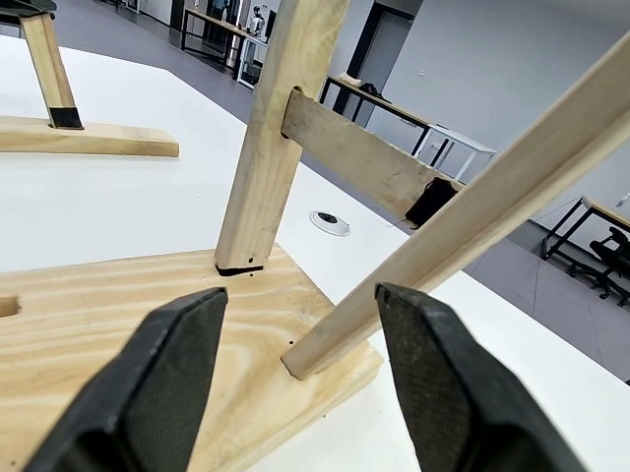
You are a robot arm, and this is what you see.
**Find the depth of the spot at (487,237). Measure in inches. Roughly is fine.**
About 4 inches.

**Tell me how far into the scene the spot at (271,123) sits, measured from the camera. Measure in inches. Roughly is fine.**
It's roughly 7 inches from the lens.

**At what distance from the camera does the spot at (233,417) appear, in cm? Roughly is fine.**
It's roughly 14 centimeters from the lens.

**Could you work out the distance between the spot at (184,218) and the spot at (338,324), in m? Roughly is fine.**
I'd say 0.21 meters.

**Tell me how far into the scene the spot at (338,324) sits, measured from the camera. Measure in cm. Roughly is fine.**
Its depth is about 14 centimeters.

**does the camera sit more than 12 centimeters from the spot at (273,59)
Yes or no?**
yes

